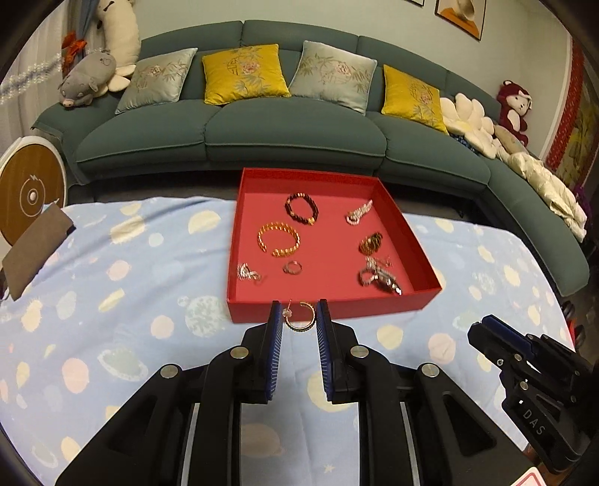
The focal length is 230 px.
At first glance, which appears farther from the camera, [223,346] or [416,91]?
[416,91]

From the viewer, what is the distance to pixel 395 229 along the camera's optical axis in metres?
0.34

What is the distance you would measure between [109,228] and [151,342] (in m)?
0.21

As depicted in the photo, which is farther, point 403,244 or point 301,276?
point 403,244

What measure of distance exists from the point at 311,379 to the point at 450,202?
1537 millimetres

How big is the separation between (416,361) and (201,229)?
0.33 metres

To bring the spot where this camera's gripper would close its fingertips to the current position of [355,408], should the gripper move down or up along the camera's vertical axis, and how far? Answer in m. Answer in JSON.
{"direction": "down", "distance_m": 0.119}

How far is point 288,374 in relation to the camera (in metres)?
0.20

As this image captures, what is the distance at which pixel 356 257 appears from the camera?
321 millimetres

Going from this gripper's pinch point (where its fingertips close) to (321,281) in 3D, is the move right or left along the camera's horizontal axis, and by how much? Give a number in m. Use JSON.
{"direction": "right", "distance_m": 0.025}

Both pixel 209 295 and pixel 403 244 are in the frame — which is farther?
pixel 403 244

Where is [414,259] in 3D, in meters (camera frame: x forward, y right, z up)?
(0.294, 0.157, -0.011)

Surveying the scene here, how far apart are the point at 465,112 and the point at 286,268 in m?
1.65

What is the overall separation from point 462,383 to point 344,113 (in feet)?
3.41

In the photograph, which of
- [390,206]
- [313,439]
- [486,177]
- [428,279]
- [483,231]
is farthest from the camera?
[486,177]

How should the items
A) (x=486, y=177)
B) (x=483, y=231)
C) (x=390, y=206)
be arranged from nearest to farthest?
(x=390, y=206), (x=483, y=231), (x=486, y=177)

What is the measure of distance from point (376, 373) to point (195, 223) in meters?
0.33

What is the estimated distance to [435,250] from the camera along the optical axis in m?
0.35

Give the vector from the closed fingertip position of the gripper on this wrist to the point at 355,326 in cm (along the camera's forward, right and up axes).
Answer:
(11.7, 6.2, -5.0)

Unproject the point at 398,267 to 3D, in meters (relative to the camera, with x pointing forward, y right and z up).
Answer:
(0.318, 0.143, -0.024)

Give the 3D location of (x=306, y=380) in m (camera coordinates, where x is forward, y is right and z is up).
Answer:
(0.202, 0.005, -0.126)

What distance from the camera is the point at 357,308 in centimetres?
23.4

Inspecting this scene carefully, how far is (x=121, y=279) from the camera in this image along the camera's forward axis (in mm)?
237

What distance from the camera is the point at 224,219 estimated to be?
0.34m

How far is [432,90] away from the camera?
100.4 centimetres

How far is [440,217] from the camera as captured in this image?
1.15m

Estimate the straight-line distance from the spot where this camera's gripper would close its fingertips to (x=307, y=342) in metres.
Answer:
0.12
